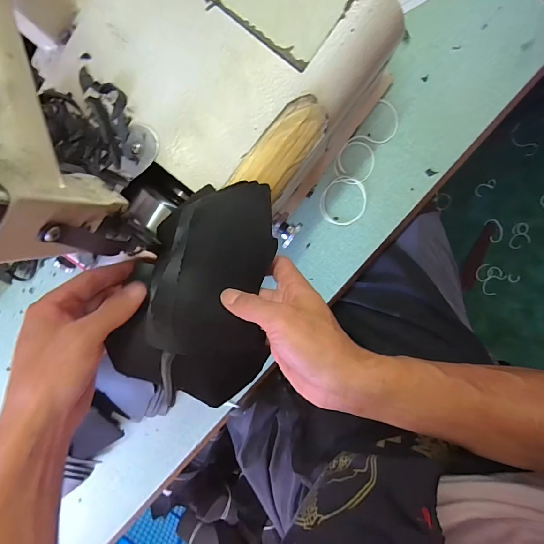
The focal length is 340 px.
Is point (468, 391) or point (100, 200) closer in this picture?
point (100, 200)

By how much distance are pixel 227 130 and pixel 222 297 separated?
0.462 feet

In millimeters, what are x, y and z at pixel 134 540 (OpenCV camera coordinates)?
(-375, 732, 938)

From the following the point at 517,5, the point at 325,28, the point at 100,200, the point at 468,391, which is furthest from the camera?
the point at 517,5

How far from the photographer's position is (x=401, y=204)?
1.424 feet

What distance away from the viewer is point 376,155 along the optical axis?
1.406 feet

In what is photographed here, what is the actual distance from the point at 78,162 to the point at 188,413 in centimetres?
35.6

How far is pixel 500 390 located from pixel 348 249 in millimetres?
239

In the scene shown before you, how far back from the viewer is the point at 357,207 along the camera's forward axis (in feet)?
1.44

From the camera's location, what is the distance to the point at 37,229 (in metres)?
0.18

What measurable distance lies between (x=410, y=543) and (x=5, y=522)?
254 millimetres

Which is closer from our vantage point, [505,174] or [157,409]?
[157,409]

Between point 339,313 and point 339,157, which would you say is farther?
point 339,313

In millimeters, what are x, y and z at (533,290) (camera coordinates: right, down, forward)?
(1048, 76, 1374)

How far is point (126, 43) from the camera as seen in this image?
0.29 metres

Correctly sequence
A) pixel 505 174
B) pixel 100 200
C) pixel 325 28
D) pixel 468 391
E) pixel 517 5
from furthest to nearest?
pixel 505 174 → pixel 517 5 → pixel 325 28 → pixel 468 391 → pixel 100 200

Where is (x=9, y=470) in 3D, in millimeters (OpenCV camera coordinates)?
(-169, 128, 221)

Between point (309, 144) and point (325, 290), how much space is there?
0.20 m

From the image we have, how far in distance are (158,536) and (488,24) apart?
1.33m

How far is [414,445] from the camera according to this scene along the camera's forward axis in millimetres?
330

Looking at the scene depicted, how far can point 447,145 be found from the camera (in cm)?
42.9

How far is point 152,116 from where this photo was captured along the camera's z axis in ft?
0.97

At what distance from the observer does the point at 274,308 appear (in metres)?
0.25
